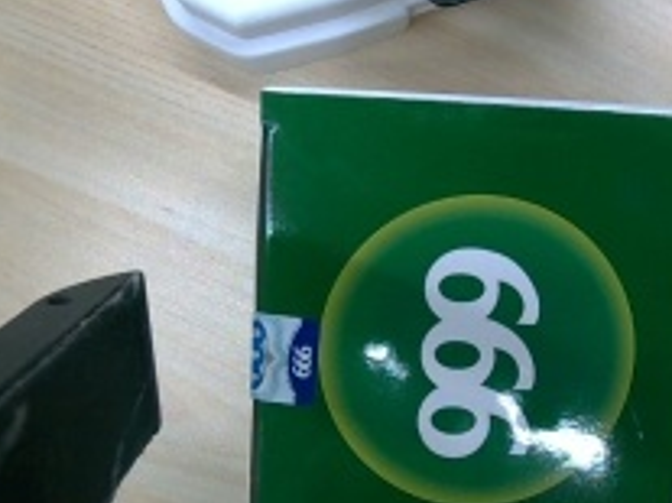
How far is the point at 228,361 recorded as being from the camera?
7.91 inches

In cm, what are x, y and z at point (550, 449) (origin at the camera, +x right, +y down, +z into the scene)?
(3.7, 3.4, 11.8)

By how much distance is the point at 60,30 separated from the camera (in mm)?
196

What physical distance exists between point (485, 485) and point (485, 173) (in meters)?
0.054

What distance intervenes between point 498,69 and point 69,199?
0.121m

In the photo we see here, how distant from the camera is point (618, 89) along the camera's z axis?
0.601 feet

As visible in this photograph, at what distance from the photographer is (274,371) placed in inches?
4.79

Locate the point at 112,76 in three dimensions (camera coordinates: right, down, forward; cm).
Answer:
(-5.8, -4.7, 19.6)

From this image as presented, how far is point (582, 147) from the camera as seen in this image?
0.112 metres

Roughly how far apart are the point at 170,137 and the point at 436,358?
11.0cm

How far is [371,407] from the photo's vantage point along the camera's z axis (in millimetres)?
120

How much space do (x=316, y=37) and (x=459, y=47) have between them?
0.040m

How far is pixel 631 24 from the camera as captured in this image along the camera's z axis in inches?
7.13

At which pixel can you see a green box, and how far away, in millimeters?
(475, 358), 117 millimeters

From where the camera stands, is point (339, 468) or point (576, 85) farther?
point (576, 85)

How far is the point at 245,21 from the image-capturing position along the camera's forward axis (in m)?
0.165

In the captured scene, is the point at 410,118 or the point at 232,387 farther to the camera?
the point at 232,387

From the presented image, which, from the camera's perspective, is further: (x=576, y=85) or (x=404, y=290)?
(x=576, y=85)
